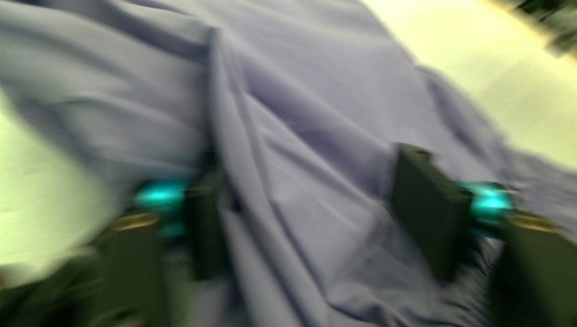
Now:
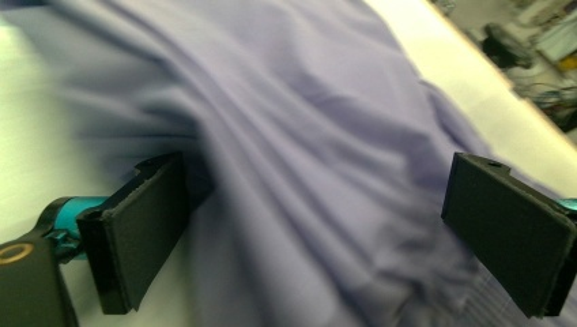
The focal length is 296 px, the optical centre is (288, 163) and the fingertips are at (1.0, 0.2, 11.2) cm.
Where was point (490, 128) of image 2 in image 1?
[518, 102]
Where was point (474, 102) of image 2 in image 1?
[495, 74]
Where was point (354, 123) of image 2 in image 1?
[332, 148]
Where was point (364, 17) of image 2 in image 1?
[342, 4]
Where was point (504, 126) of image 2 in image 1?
[537, 94]
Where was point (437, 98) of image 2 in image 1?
[439, 86]
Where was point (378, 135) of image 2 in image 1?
[355, 157]
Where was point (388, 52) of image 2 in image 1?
[372, 43]
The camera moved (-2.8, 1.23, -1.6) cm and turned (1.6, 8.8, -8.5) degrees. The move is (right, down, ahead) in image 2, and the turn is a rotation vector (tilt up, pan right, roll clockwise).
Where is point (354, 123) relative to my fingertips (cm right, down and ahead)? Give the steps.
Same point in image 1: (332, 148)
Lens distortion: small
Without the rotation = (332, 148) rotated by (-1.6, -8.8, 8.5) degrees = (287, 160)
Shift in x = 287 - 354 = -67 px
Pixels from centre = 287 - 288 = -1 px
Depth = (focal length × move right - pixels from centre × move ahead) / shift = (296 × (-2.8) - (-1) × (-1.6)) / (-67) = (-828.8 - 1.6) / (-67) = -830.4 / (-67) = 12.4 cm
Right of the camera = (x - centre x) × depth / focal length = (354 - 288) × 12.4 / 296 = 2.8 cm
Down from the camera = (y - centre y) × depth / focal length = (123 - 163) × 12.4 / 296 = -1.7 cm
Offset = (right, down, depth) - fingertips = (2.8, -1.7, 12.4) - (1.0, 0.2, 11.2) = (1.8, -1.9, 1.2) cm
Between the fingers? no
